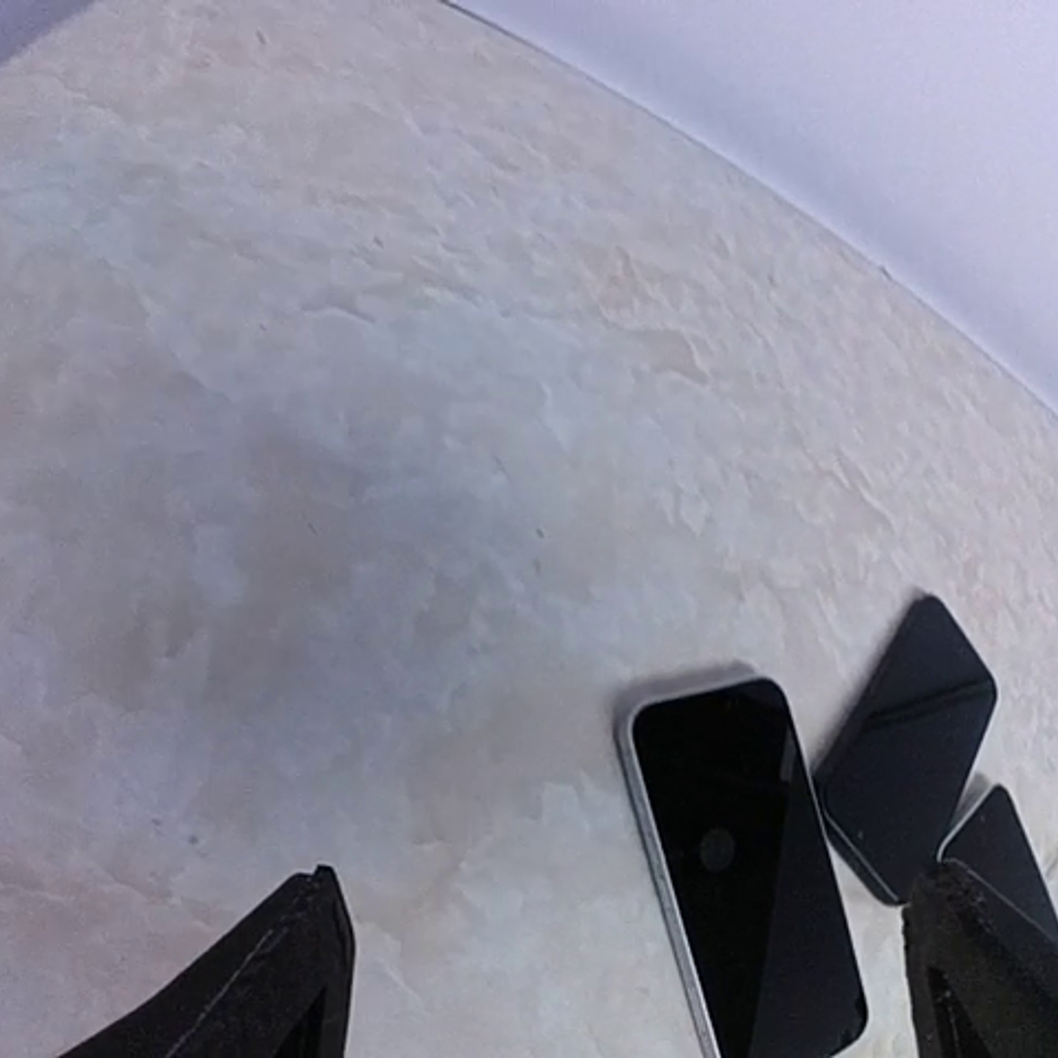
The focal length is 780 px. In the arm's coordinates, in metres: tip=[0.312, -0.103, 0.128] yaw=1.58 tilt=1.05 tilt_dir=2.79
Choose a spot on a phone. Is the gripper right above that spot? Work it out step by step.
Phone: at (713, 759)
Spot straight below the gripper: (384, 908)
Error right in the picture ~ 0.107 m
Error up in the picture ~ 0.052 m
Picture right, in the arm's axes = (cos(yaw), sin(yaw)) = (cos(1.58), sin(1.58)) = (-0.009, 1.000)
Picture up, in the arm's axes = (-sin(yaw), cos(yaw)) = (-1.000, -0.009)
Move = error right * picture right + error up * picture up = 0.107 * (-0.009, 1.000) + 0.052 * (-1.000, -0.009) = (-0.053, 0.107) m
New position = tip + move = (0.312, -0.103) + (-0.053, 0.107) = (0.259, 0.004) m
Distance to move = sqrt((-0.053)**2 + 0.107**2) = 0.119 m
Lined up (within 0.02 m)? 0.119 >= 0.02, so no
